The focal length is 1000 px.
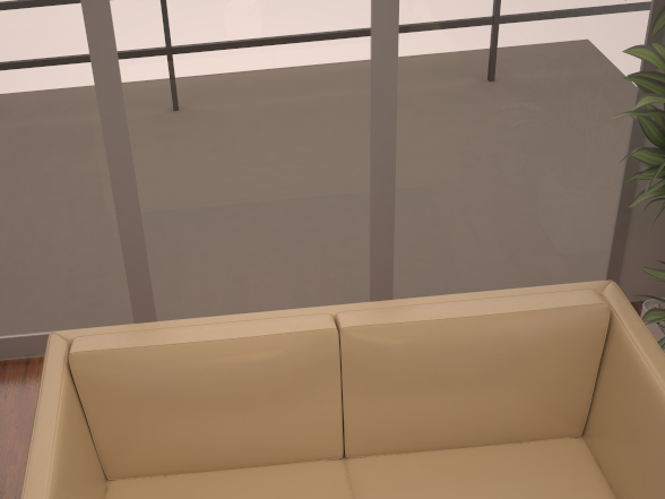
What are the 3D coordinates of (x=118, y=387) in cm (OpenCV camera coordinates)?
(-63, 40, 289)

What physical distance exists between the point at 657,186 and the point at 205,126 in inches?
64.1

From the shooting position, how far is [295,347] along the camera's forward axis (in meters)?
2.92

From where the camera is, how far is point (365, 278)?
4285 mm

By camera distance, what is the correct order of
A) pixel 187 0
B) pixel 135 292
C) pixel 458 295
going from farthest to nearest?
pixel 135 292
pixel 187 0
pixel 458 295

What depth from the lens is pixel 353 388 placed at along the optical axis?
3.00 m

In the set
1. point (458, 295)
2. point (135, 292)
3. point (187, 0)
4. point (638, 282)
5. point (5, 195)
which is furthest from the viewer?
point (638, 282)

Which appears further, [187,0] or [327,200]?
[327,200]

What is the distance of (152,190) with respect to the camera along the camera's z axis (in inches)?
156

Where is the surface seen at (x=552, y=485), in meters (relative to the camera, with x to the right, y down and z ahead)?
(0.65, 0.70, 2.95)

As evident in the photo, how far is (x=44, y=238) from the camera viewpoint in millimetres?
3982

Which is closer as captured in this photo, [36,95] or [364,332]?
[364,332]

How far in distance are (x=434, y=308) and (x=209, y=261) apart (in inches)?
54.3

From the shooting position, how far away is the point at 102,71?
12.1ft

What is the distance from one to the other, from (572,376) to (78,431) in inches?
58.6

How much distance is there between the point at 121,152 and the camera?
12.6 ft

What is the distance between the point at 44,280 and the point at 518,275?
2.01 m

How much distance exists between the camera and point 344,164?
401 centimetres

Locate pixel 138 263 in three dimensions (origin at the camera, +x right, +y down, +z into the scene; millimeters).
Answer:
(-799, 53, 4090)

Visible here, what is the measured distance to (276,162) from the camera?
13.0 ft

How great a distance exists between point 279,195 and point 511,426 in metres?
1.43

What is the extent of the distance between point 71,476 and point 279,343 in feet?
2.35

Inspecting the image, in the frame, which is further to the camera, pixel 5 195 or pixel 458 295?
pixel 5 195
